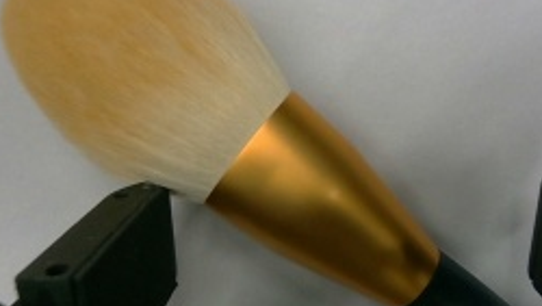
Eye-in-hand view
Would the gold ferrule at pixel <302, 194> be narrow enough to fit between fingers spread 1 cm apart? (Y/N)
Answer: N.
How should the brush at pixel <148, 72> be displaced, using the camera's left/right, up/down and forward/back directions, so that it sits where the gold ferrule at pixel <302, 194> is?
Answer: Right: 3 cm / down: 2 cm / forward: 0 cm.
